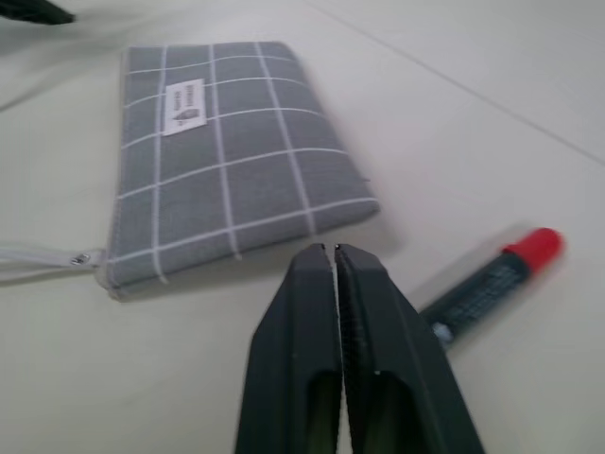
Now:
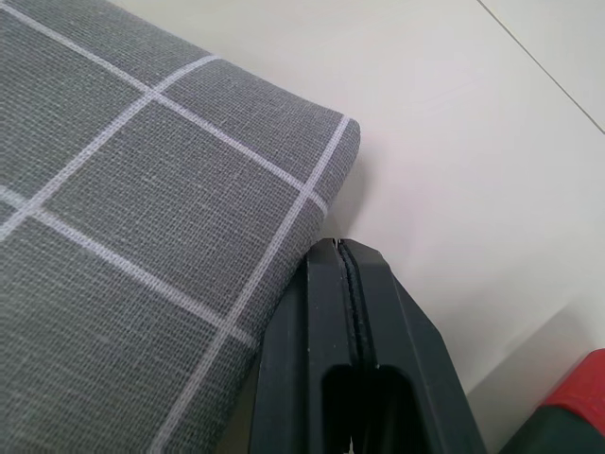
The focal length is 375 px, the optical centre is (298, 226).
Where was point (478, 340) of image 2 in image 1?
[455, 229]
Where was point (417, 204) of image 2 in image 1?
[414, 175]
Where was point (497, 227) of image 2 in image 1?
[464, 180]
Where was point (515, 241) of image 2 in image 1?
[476, 185]
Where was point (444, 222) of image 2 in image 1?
[431, 181]
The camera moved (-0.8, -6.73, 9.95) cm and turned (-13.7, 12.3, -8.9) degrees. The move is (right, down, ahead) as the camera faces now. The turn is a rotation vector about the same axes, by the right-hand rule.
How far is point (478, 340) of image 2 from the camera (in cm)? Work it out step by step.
Match in image 1: (455, 229)
Lens distortion: small
Without the rotation = (455, 229) rotated by (13.7, -12.3, 8.9) degrees = (374, 158)
Parallax in y = 158 - 340 = -182 px
Pixels from centre = 158 - 226 = -68 px
Depth = (focal length * move down - pixels from centre * move ahead) / parallax = (375 * (-6.73) - (-68) * 9.95) / (-182) = (-2523.75 - (-676.6)) / (-182) = -1847.15 / (-182) = 10.1 cm
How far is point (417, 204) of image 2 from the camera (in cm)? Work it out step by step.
Match in image 1: (414, 175)
Lens distortion: small
Without the rotation = (414, 175) rotated by (13.7, -12.3, 8.9) degrees = (348, 96)
Parallax in y = 96 - 204 = -108 px
Pixels from centre = 96 - 226 = -130 px
Depth = (focal length * move down - pixels from centre * move ahead) / parallax = (375 * (-6.73) - (-130) * 9.95) / (-108) = (-2523.75 - (-1293.5)) / (-108) = -1230.25 / (-108) = 11.4 cm
